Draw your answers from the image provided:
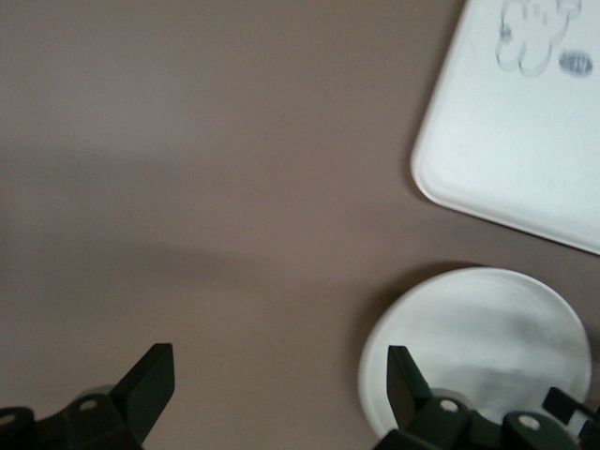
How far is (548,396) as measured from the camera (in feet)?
1.022

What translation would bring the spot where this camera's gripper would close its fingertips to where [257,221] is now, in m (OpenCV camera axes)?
(-0.029, -0.069, 0.149)

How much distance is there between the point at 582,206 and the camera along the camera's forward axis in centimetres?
30.3

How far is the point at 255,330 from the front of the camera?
1.086 ft

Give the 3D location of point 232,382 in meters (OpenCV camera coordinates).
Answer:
(-0.067, 0.144, 0.341)

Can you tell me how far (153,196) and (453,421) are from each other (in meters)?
0.282

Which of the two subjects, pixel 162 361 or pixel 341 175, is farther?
pixel 341 175

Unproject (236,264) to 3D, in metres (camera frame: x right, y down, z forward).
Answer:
(-0.058, 0.031, 0.320)

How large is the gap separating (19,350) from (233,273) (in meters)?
0.218

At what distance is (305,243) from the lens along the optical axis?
0.316 metres

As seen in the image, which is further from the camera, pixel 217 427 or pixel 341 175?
pixel 217 427

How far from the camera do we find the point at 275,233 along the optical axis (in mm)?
315

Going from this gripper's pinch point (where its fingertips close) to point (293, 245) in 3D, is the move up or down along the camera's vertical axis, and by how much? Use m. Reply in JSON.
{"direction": "up", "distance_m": 0.048}

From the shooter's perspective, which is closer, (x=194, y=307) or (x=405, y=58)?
(x=405, y=58)

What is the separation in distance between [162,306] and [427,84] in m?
0.296

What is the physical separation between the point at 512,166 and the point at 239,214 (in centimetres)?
23.1

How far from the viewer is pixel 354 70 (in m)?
0.290

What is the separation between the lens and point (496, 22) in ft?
0.911

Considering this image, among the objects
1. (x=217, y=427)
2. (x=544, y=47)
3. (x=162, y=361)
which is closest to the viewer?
(x=162, y=361)

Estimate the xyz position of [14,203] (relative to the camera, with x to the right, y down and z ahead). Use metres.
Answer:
(-0.250, -0.022, 0.311)

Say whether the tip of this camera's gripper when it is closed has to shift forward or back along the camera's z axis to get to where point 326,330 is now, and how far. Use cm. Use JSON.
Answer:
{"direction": "forward", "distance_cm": 16.6}

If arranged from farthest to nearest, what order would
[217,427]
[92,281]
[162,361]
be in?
[217,427]
[92,281]
[162,361]

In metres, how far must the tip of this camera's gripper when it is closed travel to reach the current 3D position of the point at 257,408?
0.214

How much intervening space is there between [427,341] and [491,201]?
0.135m

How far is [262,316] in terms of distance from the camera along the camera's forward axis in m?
0.328

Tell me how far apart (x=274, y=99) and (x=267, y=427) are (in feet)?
0.989

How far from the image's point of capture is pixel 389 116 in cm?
29.6
